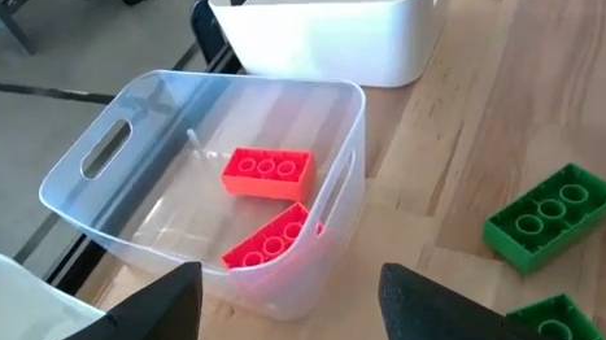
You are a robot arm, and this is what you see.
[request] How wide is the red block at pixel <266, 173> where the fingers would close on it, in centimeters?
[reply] approx. 3.7 centimeters
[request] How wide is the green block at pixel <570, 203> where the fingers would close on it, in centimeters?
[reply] approx. 3.6 centimeters
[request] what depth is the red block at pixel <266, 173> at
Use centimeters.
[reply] approx. 30.7 centimeters
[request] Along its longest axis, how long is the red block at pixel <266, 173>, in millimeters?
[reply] approx. 70 millimeters
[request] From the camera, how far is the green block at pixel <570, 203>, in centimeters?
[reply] approx. 22.7 centimeters
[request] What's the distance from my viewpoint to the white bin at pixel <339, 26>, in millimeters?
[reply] approx. 329 millimeters
